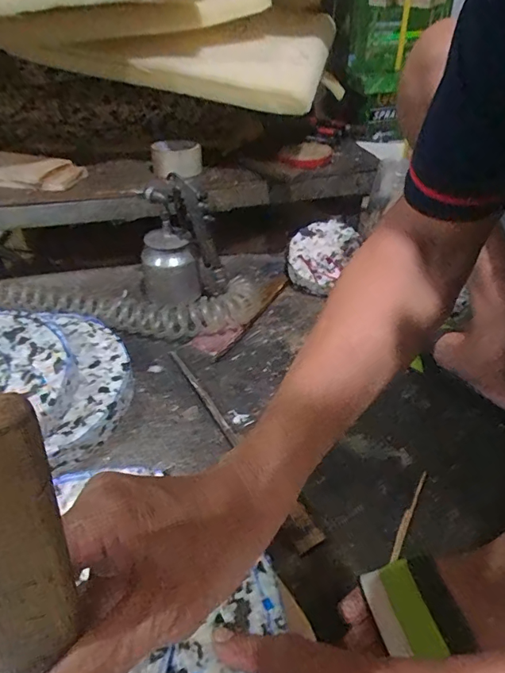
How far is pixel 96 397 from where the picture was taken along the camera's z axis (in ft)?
2.005

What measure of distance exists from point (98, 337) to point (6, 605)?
1.923 feet

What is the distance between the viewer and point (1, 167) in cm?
80.0

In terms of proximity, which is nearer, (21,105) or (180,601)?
(180,601)

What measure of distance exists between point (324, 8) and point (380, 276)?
0.992 metres

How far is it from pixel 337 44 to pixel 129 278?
2.328 feet

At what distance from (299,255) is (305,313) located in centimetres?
12.3

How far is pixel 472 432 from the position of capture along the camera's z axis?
0.617m

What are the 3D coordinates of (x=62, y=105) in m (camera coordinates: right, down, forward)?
(-0.363, -0.440, 0.863)

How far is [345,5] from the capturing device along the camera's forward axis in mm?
1012

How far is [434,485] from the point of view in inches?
21.59

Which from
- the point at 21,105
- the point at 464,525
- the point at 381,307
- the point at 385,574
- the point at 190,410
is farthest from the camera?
the point at 21,105

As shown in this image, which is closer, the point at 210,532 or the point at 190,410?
the point at 210,532

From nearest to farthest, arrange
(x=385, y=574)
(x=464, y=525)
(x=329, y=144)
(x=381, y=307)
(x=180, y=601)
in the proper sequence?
(x=180, y=601)
(x=381, y=307)
(x=385, y=574)
(x=464, y=525)
(x=329, y=144)

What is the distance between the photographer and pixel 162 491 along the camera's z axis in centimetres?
20.9

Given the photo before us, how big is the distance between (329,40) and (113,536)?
117.3 cm

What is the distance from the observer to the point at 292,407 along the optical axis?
257 millimetres

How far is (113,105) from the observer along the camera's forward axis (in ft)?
2.877

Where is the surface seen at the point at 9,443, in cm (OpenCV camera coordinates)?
(-6.7, 3.0, 12.5)

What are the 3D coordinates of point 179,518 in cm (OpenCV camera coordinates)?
(-3.2, 8.1, 20.0)

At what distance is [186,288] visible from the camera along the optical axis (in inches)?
31.68

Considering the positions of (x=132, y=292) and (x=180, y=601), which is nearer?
(x=180, y=601)

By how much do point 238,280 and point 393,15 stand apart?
29.64 inches
